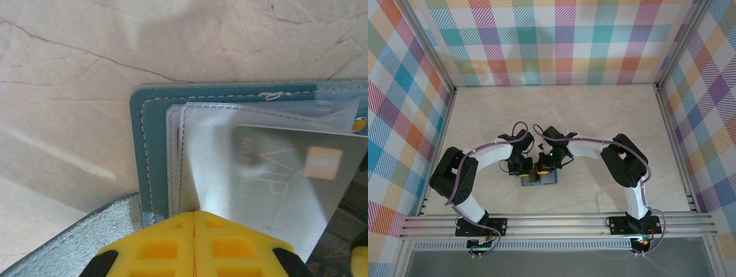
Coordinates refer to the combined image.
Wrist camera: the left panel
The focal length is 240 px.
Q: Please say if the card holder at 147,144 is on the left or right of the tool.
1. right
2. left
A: 2
